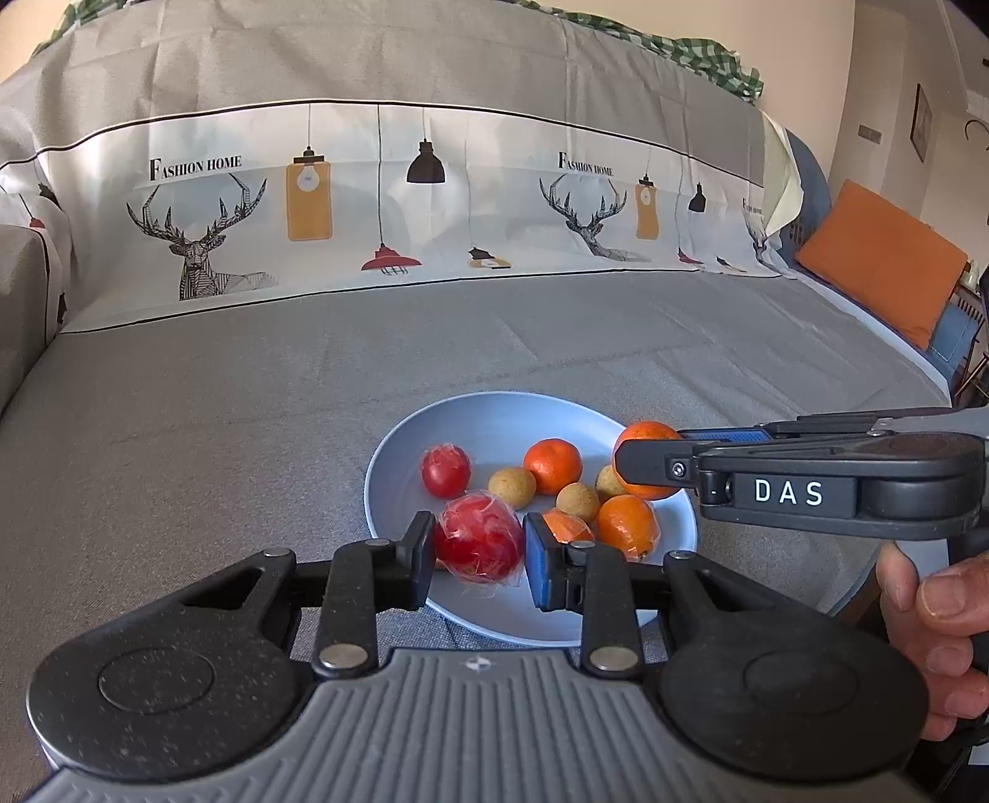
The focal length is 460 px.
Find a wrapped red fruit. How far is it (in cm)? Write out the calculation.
Pixel: (478, 544)
Edge pixels: (480, 490), (480, 583)
Apparent span = 583 - 490 = 93 px
Actual span: about 3.0 cm
Distance from the camera = focal length * actual span / apparent span = 460 * 3.0 / 93 = 14.8 cm
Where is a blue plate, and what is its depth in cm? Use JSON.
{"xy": [495, 420], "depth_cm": 33.3}
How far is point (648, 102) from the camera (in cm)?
70.3
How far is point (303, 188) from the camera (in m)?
0.521
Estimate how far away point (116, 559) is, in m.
0.194
